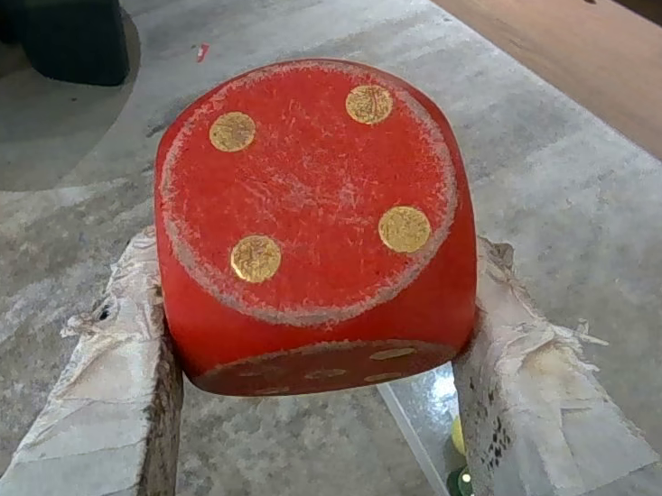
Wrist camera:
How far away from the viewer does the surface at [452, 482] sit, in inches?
Its depth is about 25.6 inches.
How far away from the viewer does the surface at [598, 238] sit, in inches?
Its depth is about 36.3 inches.
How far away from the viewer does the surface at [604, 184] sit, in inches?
Its depth is about 39.1 inches.
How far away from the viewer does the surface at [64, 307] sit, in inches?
Its depth is about 33.4 inches.
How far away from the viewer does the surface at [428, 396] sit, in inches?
Its depth is about 29.8 inches.
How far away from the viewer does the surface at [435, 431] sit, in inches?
Its depth is about 28.6 inches.
